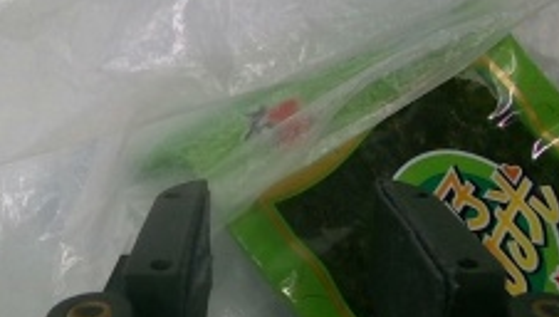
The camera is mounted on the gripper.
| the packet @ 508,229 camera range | 11.6 centimetres |
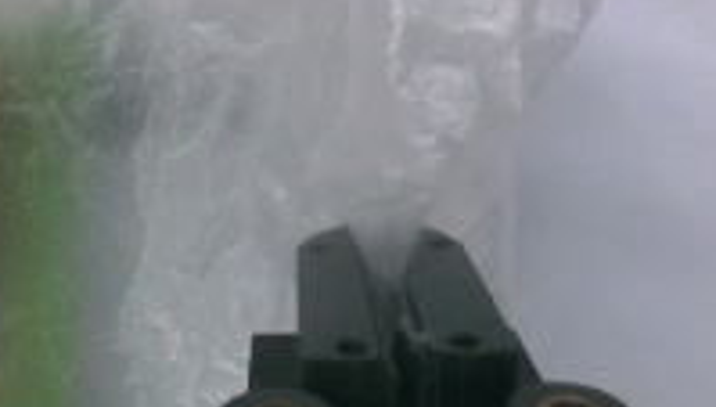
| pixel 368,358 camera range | 7.8 centimetres |
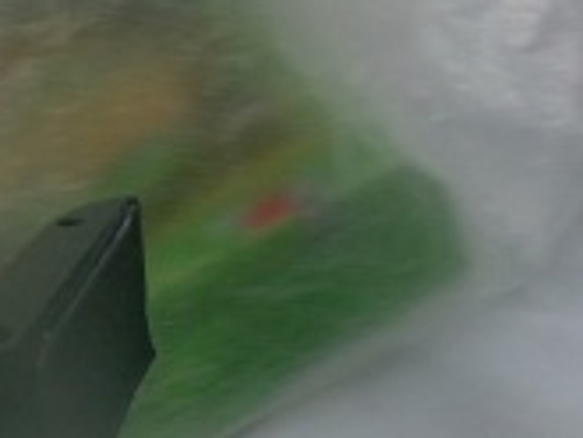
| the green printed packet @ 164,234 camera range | 16.8 centimetres |
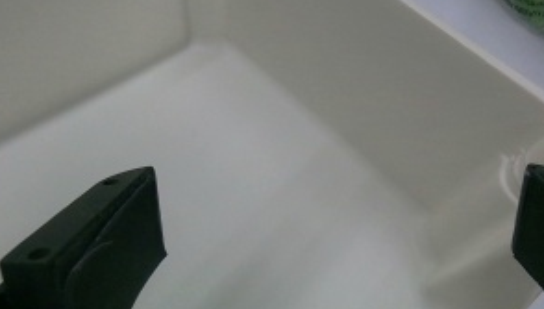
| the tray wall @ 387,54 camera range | 15.0 centimetres |
